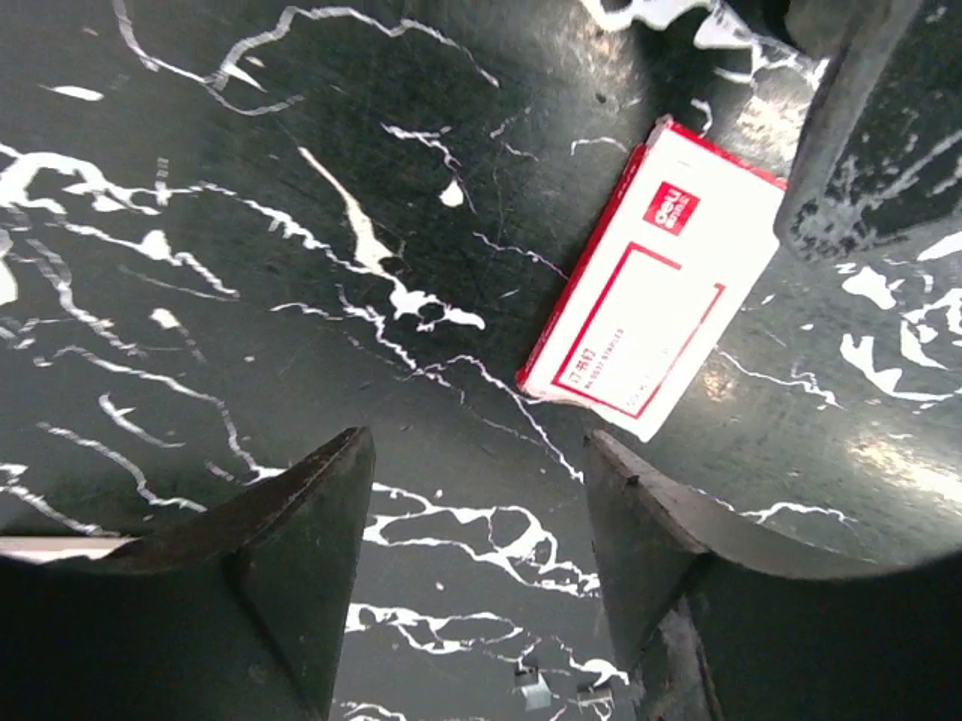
What would a ruler say the red-and-white box is, lengthwise? Give it in centimetres. -> 7.0
Do you know how wide the red-and-white box is? Give it in centimetres. -> 4.0
